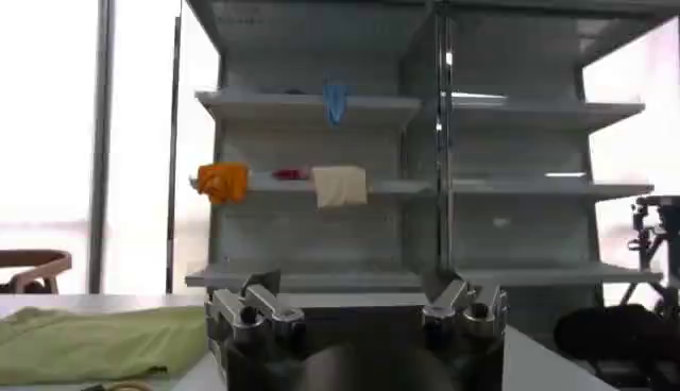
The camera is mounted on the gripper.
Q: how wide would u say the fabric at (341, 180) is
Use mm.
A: 198
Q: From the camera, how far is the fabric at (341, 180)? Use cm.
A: 134.5
